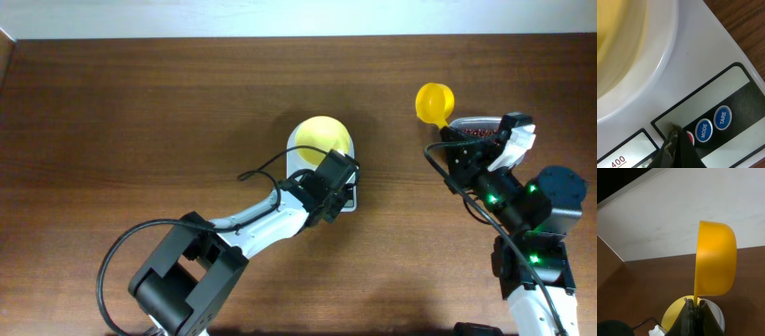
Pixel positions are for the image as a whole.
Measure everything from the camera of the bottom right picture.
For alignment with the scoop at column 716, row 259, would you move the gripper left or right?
The scoop at column 716, row 259? right.
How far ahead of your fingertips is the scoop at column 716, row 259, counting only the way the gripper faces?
Around 0.4 inches forward.
